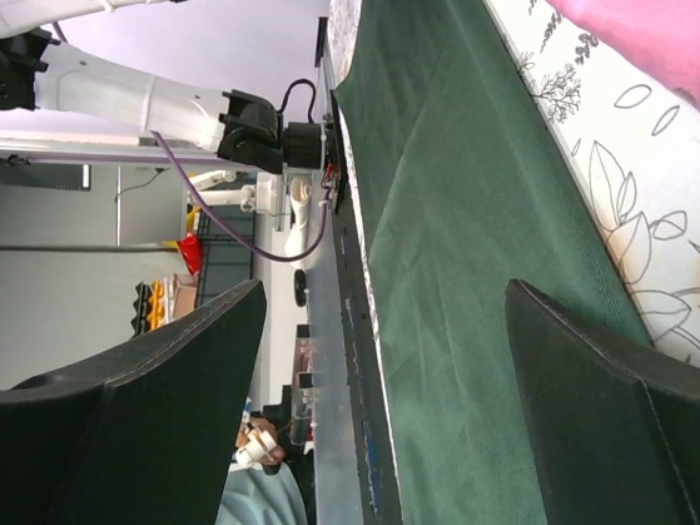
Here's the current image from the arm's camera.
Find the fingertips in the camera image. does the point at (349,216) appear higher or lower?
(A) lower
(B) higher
B
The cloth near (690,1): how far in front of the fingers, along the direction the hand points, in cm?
1.5 cm
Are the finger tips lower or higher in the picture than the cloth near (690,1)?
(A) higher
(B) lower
B
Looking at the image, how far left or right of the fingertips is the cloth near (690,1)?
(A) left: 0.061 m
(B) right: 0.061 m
B
